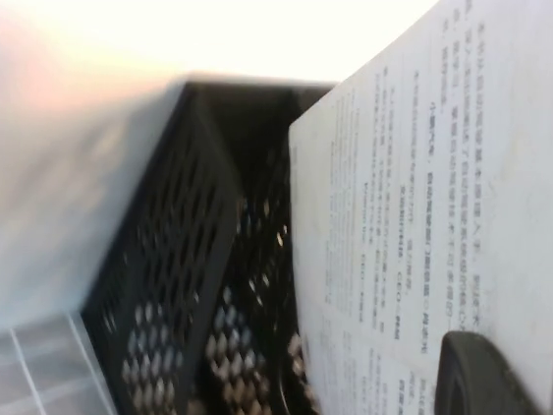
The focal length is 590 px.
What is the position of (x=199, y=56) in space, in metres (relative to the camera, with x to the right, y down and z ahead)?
(-0.046, -0.090, 0.359)

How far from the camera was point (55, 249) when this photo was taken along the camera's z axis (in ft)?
1.485

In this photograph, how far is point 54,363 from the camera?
1.746ft

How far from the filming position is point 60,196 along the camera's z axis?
15.83 inches

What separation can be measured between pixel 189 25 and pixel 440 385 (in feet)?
0.893

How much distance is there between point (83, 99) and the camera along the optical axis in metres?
0.343

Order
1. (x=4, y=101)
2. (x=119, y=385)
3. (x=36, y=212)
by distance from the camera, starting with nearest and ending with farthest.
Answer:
(x=4, y=101)
(x=36, y=212)
(x=119, y=385)

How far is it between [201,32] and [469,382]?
29.4 centimetres

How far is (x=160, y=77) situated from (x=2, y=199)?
12.4 cm

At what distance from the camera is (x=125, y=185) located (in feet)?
1.427

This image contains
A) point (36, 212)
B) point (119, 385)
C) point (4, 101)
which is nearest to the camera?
point (4, 101)

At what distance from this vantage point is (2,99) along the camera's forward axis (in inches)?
12.27

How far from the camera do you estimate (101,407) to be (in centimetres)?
52.3

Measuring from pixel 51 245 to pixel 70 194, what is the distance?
61 mm

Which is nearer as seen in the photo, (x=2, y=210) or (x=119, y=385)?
(x=2, y=210)

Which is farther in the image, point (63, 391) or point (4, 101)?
point (63, 391)

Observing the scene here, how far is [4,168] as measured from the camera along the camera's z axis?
0.352 metres

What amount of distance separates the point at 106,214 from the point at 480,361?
39.5cm

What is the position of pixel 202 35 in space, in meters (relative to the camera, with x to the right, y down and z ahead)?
(-0.042, -0.099, 0.347)

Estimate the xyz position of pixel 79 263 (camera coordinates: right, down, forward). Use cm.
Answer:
(-16.2, 4.6, 49.1)

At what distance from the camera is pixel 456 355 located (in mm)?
100
